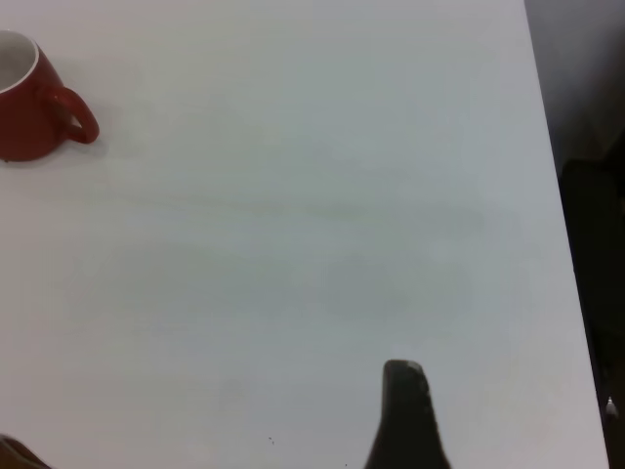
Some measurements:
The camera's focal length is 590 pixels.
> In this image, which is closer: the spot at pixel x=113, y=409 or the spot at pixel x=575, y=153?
the spot at pixel x=113, y=409
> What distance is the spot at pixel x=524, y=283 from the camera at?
about 20.1 inches
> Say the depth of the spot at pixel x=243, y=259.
about 20.2 inches
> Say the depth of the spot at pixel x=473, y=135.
about 23.0 inches
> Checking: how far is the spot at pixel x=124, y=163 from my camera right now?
about 21.9 inches
